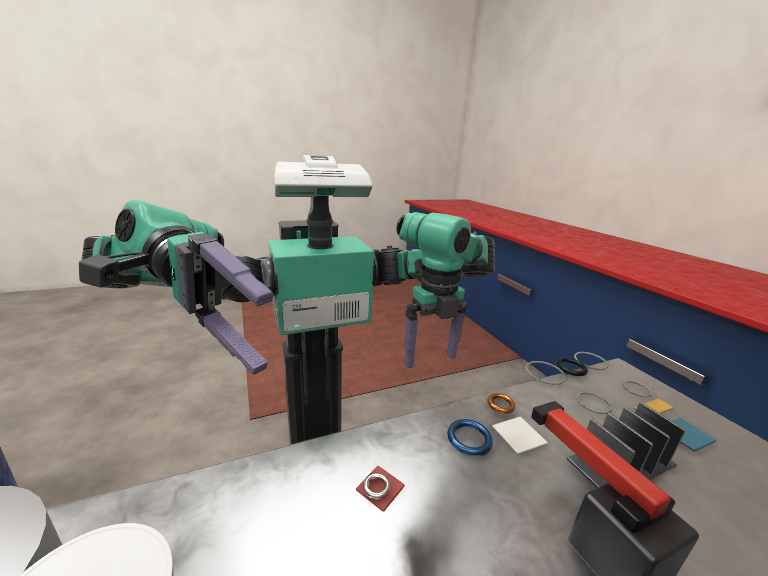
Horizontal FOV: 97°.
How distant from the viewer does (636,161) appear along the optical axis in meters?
2.705

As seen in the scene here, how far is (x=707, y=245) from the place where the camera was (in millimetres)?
2346

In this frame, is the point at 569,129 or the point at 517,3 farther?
the point at 517,3

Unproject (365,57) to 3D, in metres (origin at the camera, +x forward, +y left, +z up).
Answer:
(3.873, 0.209, 2.603)

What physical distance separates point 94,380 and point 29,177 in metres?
2.318

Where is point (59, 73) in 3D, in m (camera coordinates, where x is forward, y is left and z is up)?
(3.004, 2.842, 1.879)

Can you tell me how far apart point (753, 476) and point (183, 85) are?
14.725 ft

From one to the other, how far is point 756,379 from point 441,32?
14.470 ft

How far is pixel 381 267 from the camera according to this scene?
3.100 feet

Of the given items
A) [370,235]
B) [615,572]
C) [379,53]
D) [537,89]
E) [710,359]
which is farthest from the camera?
[370,235]

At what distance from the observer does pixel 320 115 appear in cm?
391.5

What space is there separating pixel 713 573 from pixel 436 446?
18.96 inches

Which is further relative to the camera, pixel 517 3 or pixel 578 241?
pixel 517 3

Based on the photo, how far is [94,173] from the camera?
3.342m

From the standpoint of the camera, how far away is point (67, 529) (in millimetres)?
571

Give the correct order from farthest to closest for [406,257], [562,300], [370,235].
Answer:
[370,235]
[562,300]
[406,257]

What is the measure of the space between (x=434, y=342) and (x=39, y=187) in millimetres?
3943

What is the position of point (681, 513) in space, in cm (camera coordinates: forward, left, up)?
(65.2, -56.5, -42.8)

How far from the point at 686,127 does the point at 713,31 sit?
0.563 metres

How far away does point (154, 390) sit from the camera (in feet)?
7.238

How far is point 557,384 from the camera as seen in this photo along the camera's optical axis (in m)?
1.003

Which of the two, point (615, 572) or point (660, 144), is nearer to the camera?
point (615, 572)

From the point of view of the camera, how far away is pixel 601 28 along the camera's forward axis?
2849 millimetres
